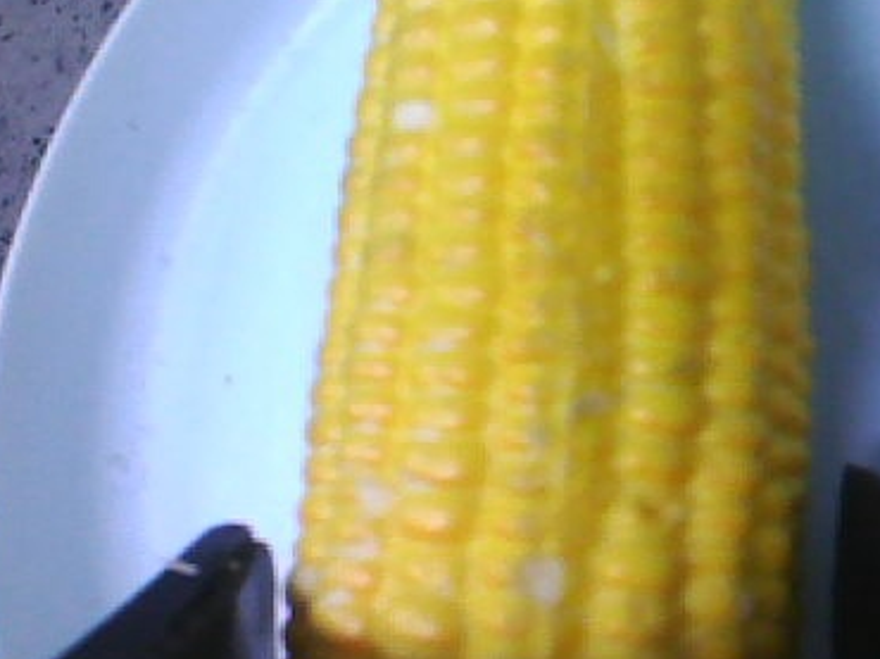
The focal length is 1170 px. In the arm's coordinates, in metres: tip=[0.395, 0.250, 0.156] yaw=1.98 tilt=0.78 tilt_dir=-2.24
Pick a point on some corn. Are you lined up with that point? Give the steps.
Corn: at (541, 636)
Going straight down, the gripper lands at: (567, 603)
Gap right in the picture ≈ 0.008 m (as if seen from straight overhead; perspective puts the point's pixel left of the landing spot)
Gap up in the picture ≈ -0.004 m
Picture right, in the arm's axes = (cos(yaw), sin(yaw)) = (cos(1.98), sin(1.98)) = (-0.398, 0.917)
Picture up, in the arm's axes = (-sin(yaw), cos(yaw)) = (-0.917, -0.398)
Move = gap right * picture right + gap up * picture up = 0.008 * (-0.398, 0.917) + (-0.004) * (-0.917, -0.398) = (0.000, 0.009) m
New position = tip + move = (0.395, 0.250) + (0.000, 0.009) = (0.395, 0.259) m
Length of the move = sqrt(0.000^2 + 0.009^2) = 0.009 m
Lined up (within 0.02 m)? 0.009 < 0.02, so yes
